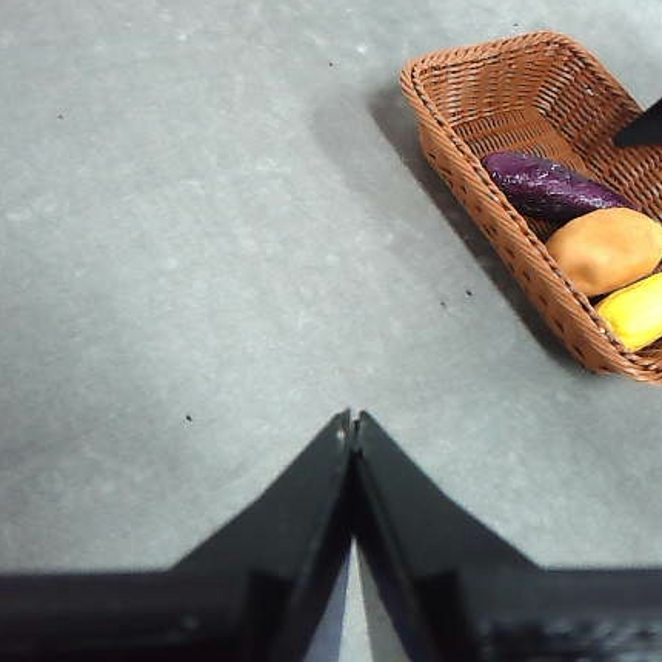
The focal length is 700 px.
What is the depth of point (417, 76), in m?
0.512
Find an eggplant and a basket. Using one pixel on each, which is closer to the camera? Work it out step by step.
Eggplant: pixel (544, 188), depth ~ 51.5 cm
Basket: pixel (533, 93), depth ~ 62.0 cm
Comparison: 51.5 < 62.0
Closer to the camera: eggplant
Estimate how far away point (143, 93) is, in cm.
52.2
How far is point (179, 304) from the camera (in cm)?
43.1
